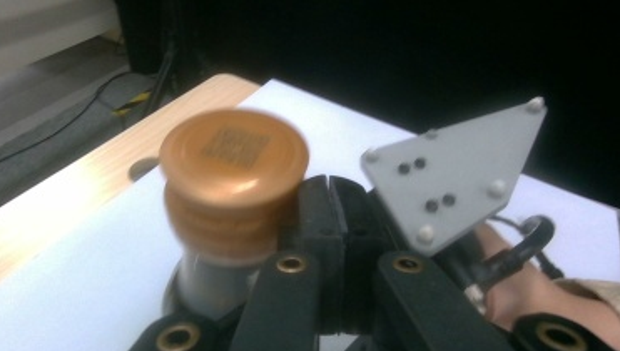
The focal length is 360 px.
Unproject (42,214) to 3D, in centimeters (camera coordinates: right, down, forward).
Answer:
(-28.8, 4.2, 37.3)

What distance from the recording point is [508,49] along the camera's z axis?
767 millimetres

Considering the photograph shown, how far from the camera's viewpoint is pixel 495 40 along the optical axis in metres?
0.769

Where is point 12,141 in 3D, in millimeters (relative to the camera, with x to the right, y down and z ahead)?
(-1161, -134, 1353)

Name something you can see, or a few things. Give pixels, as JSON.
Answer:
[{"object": "copper cap", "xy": [234, 156]}]

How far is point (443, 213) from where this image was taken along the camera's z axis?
5.06 inches

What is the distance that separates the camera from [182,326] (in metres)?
0.058

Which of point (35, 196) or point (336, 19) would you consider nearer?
point (35, 196)

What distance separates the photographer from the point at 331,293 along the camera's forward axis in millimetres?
79

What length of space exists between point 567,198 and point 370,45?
0.588 meters

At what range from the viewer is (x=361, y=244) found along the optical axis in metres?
0.078

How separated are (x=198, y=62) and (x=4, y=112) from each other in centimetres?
85.4

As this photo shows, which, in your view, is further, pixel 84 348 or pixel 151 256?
pixel 151 256

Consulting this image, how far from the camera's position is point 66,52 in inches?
72.56

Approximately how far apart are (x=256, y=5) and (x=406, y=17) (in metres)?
0.465

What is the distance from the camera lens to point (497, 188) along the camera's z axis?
12.8 cm

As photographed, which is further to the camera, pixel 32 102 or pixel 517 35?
pixel 32 102

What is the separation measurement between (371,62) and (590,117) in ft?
1.589
